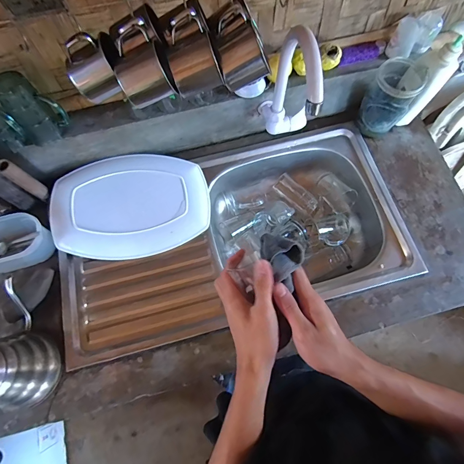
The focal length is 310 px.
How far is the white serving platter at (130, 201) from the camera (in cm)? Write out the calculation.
Endpoints: (49, 217), (210, 197)
True size: about 36.3 cm
Apparent size = sqrt((210 - 49)^2 + (217 - 197)^2) = 162 px
Distance from the camera = focal length * true size / apparent size = 310 * 36.3 / 162 = 69.5 cm
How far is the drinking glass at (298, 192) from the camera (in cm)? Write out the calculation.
Endpoints: (277, 180), (315, 211)
True size: about 12.9 cm
Apparent size = sqrt((315 - 277)^2 + (211 - 180)^2) = 49 px
Distance from the camera = focal length * true size / apparent size = 310 * 12.9 / 49 = 81.6 cm
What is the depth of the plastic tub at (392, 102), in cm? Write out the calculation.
Endpoints: (410, 59), (368, 137)
True size: about 20.3 cm
Apparent size = sqrt((410 - 368)^2 + (137 - 59)^2) = 89 px
Distance from the camera = focal length * true size / apparent size = 310 * 20.3 / 89 = 70.7 cm
